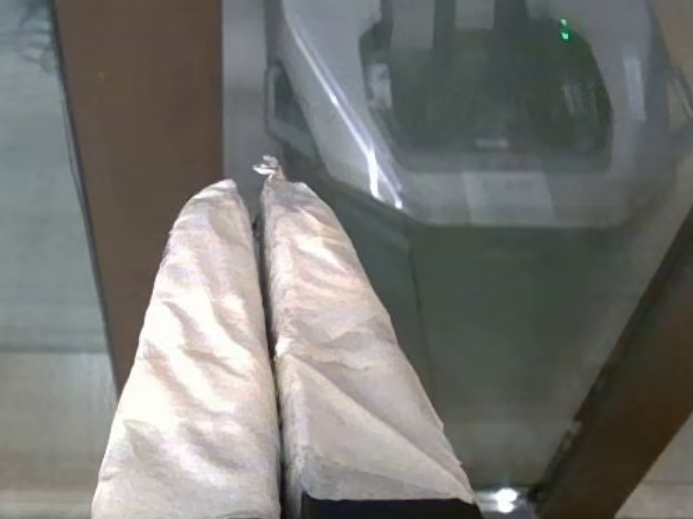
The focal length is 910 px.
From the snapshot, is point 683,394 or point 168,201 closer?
point 168,201

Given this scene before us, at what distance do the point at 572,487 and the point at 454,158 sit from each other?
1.863 feet

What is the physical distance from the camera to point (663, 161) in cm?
68.6

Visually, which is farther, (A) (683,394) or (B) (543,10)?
(A) (683,394)

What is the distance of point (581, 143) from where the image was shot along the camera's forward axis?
660 mm

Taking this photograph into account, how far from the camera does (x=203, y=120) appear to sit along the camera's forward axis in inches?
19.76

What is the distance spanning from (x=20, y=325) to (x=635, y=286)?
20.66 inches

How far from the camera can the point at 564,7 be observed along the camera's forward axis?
1.840 feet

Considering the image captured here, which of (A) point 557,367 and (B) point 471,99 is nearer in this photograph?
(B) point 471,99

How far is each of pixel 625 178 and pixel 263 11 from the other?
1.029 ft

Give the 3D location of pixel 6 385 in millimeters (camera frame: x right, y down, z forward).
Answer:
(-333, 123, 842)

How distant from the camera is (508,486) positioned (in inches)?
45.03

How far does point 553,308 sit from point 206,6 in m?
0.483

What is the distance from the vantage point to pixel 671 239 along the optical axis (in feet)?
2.506

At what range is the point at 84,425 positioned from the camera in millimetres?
918

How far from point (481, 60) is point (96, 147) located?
0.793 ft

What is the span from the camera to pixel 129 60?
1.516 feet

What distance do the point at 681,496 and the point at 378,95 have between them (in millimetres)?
818

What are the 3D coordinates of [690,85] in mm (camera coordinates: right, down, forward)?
(212, -110, 629)

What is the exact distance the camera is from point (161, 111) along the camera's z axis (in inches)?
19.44

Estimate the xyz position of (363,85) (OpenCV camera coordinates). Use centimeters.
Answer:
(0.7, -10.9, 58.2)
